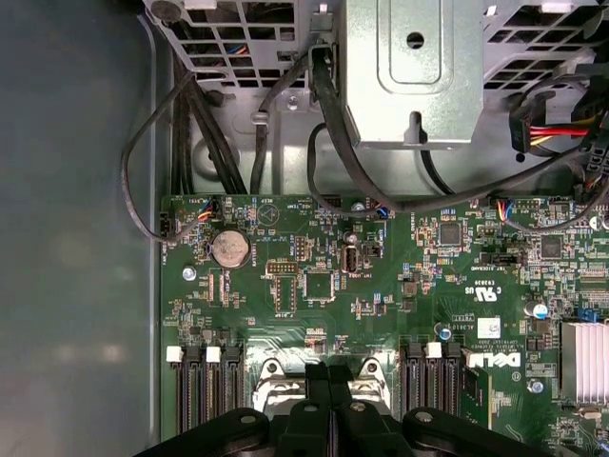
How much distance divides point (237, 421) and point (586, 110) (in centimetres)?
18.2

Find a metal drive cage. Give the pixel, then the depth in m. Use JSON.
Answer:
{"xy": [409, 67], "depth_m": 0.130}

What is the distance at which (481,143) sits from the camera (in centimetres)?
22.6

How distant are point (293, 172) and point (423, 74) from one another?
0.109 metres

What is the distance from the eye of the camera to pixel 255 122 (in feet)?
0.727

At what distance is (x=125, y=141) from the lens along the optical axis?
0.571 ft

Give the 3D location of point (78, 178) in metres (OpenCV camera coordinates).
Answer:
(-0.084, -0.020, 0.138)

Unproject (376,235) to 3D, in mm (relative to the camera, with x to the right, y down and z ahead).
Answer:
(40, 1, 212)

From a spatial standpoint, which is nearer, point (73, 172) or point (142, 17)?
point (73, 172)

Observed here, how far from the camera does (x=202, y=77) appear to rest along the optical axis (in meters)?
0.204

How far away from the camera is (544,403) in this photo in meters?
0.211

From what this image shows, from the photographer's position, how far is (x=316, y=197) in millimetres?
206

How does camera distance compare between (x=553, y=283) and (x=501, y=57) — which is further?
(x=553, y=283)

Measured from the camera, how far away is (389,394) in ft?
0.672

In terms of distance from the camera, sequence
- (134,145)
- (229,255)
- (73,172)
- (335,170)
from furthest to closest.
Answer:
(335,170) → (229,255) → (134,145) → (73,172)

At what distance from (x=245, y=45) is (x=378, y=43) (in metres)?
0.068

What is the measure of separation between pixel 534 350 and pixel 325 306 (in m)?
0.120

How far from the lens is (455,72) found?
130mm
